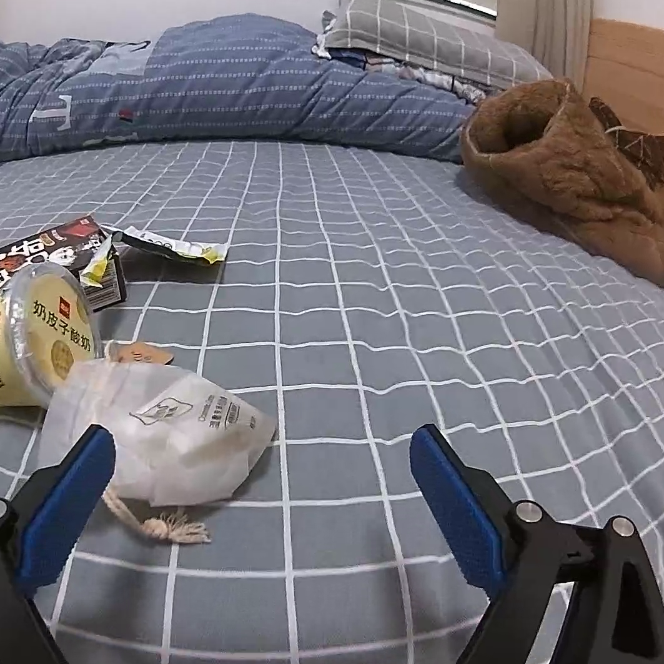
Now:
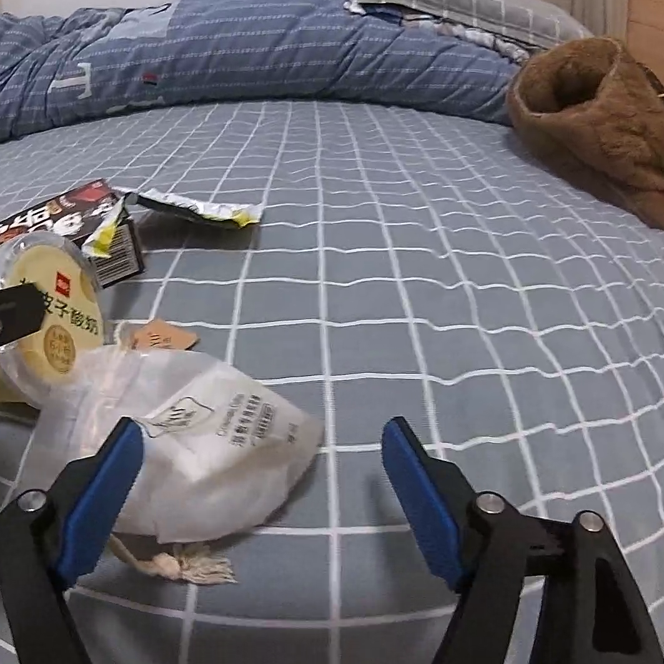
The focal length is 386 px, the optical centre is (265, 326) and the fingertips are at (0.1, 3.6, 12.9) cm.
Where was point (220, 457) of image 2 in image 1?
[202, 436]
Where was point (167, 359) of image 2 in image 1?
[149, 370]
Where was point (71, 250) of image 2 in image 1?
[70, 279]
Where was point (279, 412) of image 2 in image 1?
[242, 408]
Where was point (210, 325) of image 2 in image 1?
[183, 346]
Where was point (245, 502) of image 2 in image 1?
[219, 474]
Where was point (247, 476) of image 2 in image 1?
[220, 454]
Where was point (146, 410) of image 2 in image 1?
[136, 407]
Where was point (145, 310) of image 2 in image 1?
[128, 333]
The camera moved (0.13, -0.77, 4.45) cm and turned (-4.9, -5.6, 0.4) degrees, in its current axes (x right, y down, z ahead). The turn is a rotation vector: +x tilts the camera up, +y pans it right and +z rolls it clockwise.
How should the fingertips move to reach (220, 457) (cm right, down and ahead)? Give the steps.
In image 1: (202, 436)
Lens distortion: small
Corrected for the turn = (202, 436) rotated by (4.9, 5.6, -0.4) degrees = (242, 400)
Disparity in y = 400 - 457 = -57 px
Pixels from centre = 400 - 326 = 74 px
Depth = (focal length * move down - pixels from centre * move ahead) / disparity = (386 * (-0.77) - 74 * 4.45) / (-57) = (-297.22 - 329.3) / (-57) = -626.52 / (-57) = 11.0 cm
Right of the camera ~ -1.3 cm
Down from the camera ~ 3.9 cm
From the fingertips = (right, down, depth) - fingertips = (-1.3, 3.9, 11.0) - (0.1, 3.6, 12.9) = (-1.4, 0.3, -1.9) cm
Would the fingertips close on that exact spot? yes
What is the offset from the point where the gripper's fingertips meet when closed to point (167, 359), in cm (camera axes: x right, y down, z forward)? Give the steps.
In image 1: (149, 370)
Lens distortion: small
Corrected for the turn = (149, 370) rotated by (4.9, 5.6, -0.4) degrees = (190, 337)
Disparity in x = 190 - 167 = 23 px
Pixels from centre = 190 - 265 = -75 px
Depth = (focal length * move right - pixels from centre * move ahead) / disparity = (386 * 0.13 - (-75) * 4.45) / 23 = (50.18 - (-333.75)) / 23 = 383.93 / 23 = 16.7 cm
Right of the camera ~ -4.4 cm
Down from the camera ~ 1.5 cm
From the fingertips = (right, down, depth) - fingertips = (-4.4, 1.5, 16.7) - (0.1, 3.6, 12.9) = (-4.5, -2.1, 3.8) cm
Would the fingertips close on that exact spot? no
